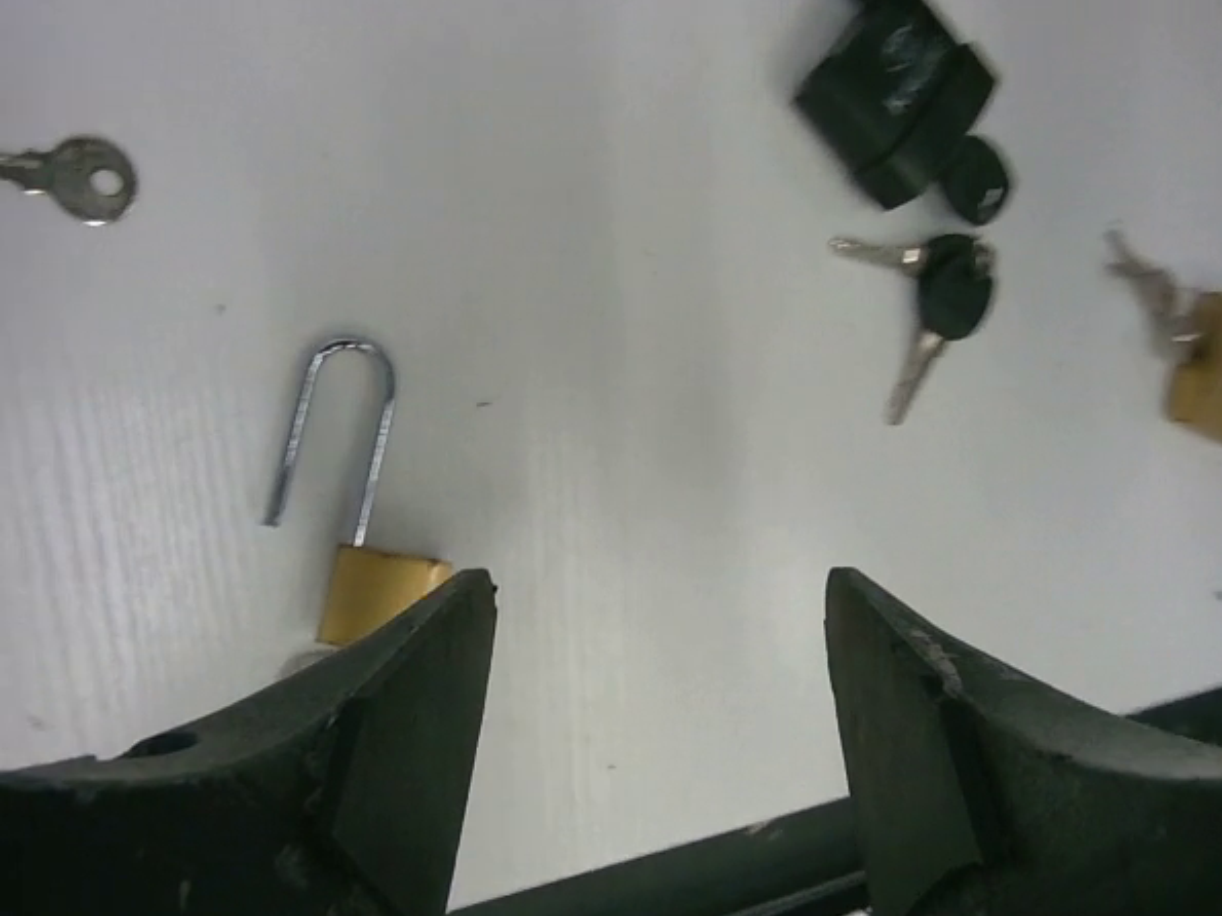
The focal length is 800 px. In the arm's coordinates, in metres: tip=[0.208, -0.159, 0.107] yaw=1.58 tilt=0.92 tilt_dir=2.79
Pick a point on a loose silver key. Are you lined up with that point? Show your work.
Loose silver key: at (72, 177)
Where the gripper would land if lowered straight down: (523, 539)
Error right in the picture ≈ -0.106 m
Error up in the picture ≈ 0.088 m
Picture right, in the arm's axes = (cos(yaw), sin(yaw)) = (cos(1.58), sin(1.58)) = (-0.009, 1.000)
Picture up, in the arm's axes = (-sin(yaw), cos(yaw)) = (-1.000, -0.009)
Move = error right × picture right + error up × picture up = -0.106 × (-0.009, 1.000) + 0.088 × (-1.000, -0.009) = (-0.087, -0.107) m
Goal = tip + move = (0.208, -0.159) + (-0.087, -0.107) = (0.121, -0.266) m
Distance to move = √((-0.087)² + (-0.107)²) = 0.138 m
Lined up (within 0.02 m)? 0.138 ≥ 0.02, so no
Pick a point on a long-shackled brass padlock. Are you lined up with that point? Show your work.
Long-shackled brass padlock: at (376, 592)
Where the gripper would land if lowered straight down: (523, 539)
Error right in the picture ≈ -0.042 m
Error up in the picture ≈ -0.012 m
Picture right, in the arm's axes = (cos(yaw), sin(yaw)) = (cos(1.58), sin(1.58)) = (-0.009, 1.000)
Picture up, in the arm's axes = (-sin(yaw), cos(yaw)) = (-1.000, -0.009)
Move = error right × picture right + error up × picture up = -0.042 × (-0.009, 1.000) + (-0.012) × (-1.000, -0.009) = (0.012, -0.042) m
Goal = tip + move = (0.208, -0.159) + (0.012, -0.042) = (0.220, -0.201) m
Distance to move = √(0.012² + (-0.042)²) = 0.044 m
Lined up (within 0.02 m)? 0.044 ≥ 0.02, so no
